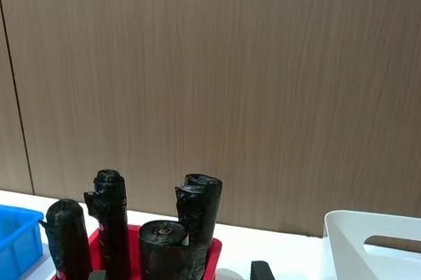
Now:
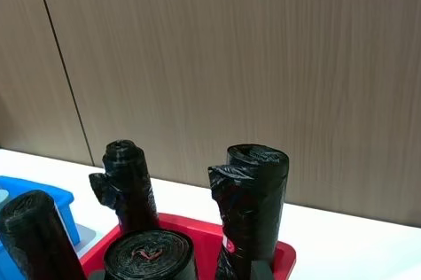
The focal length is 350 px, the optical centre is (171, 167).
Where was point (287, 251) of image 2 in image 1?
[216, 243]
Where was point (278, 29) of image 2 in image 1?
[203, 102]
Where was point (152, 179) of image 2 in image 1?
hidden
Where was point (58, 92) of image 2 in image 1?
[8, 128]
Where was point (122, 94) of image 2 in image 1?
[74, 135]
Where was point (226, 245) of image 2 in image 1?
hidden
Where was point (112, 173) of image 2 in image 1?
[102, 191]
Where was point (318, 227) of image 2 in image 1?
[225, 236]
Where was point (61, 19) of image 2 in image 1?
[24, 69]
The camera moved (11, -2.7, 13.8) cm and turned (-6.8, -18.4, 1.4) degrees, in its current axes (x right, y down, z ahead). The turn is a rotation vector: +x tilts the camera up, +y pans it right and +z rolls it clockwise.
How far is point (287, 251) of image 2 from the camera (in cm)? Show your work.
Match in image 1: (216, 243)
Lens distortion: small
Corrected for the turn = (216, 243) rotated by (6.8, 18.4, -1.4) degrees = (339, 203)
Shift in x = 339 − 287 = 52 px
Pixels from centre = 339 − 171 = 168 px
Depth = (focal length × move right − pixels from centre × move ahead) ÷ shift = (350 × 11 − 168 × 13.8) ÷ 52 = (3850 − 2318.4) ÷ 52 = 1531.6 ÷ 52 = 29.5 cm
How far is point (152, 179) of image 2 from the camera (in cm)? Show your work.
Match in image 1: hidden, so can't triangulate
Depth by eye ≈ 60.6 cm
